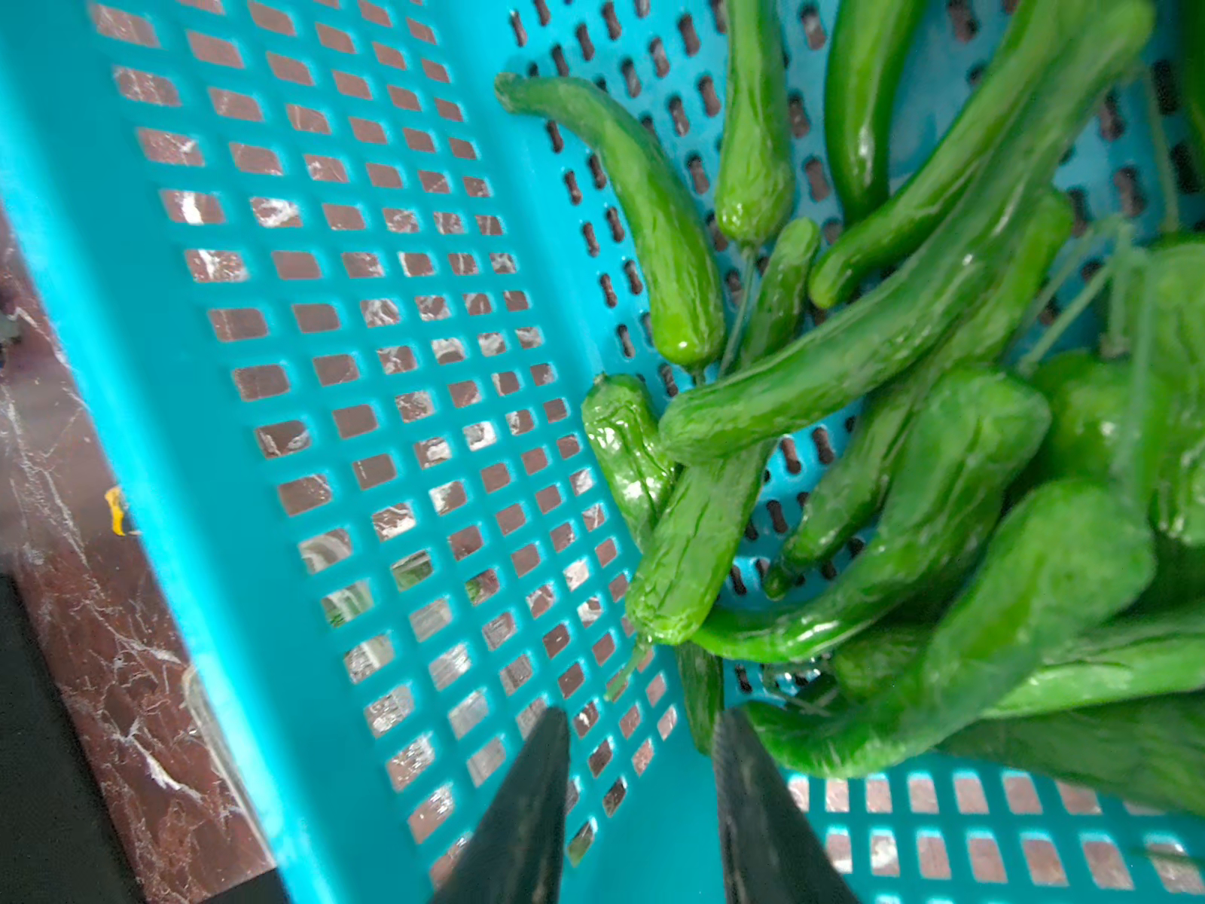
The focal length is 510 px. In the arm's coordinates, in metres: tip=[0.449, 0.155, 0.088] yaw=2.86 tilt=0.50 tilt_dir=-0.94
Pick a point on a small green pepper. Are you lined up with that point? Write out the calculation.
Small green pepper: pixel (668, 230)
Going straight down, the gripper lands at: (703, 627)
Error right in the picture ≈ -0.014 m
Error up in the picture ≈ 0.094 m
Picture right, in the arm's axes = (cos(yaw), sin(yaw)) = (cos(2.86), sin(2.86)) = (-0.961, 0.278)
Picture up, in the arm's axes = (-sin(yaw), cos(yaw)) = (-0.278, -0.961)
Move = error right · picture right + error up · picture up = -0.014 · (-0.961, 0.278) + 0.094 · (-0.278, -0.961) = (-0.013, -0.094) m
Target = tip + move = (0.449, 0.155) + (-0.013, -0.094) = (0.436, 0.061) m
Distance to move = √((-0.013)² + (-0.094)²) = 0.095 m
Lined up (within 0.02 m)? 0.095 ≥ 0.02, so no
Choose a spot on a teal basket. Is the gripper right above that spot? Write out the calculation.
Teal basket: pixel (331, 261)
Going straight down, the gripper lands at: (703, 627)
Error right in the picture ≈ -0.075 m
Error up in the picture ≈ 0.083 m
Picture right, in the arm's axes = (cos(yaw), sin(yaw)) = (cos(2.86), sin(2.86)) = (-0.961, 0.278)
Picture up, in the arm's axes = (-sin(yaw), cos(yaw)) = (-0.278, -0.961)
Move = error right · picture right + error up · picture up = -0.075 · (-0.961, 0.278) + 0.083 · (-0.278, -0.961) = (0.049, -0.101) m
Target = tip + move = (0.449, 0.155) + (0.049, -0.101) = (0.498, 0.054) m
Distance to move = √(0.049² + (-0.101)²) = 0.112 m
Lined up (within 0.02 m)? 0.112 ≥ 0.02, so no
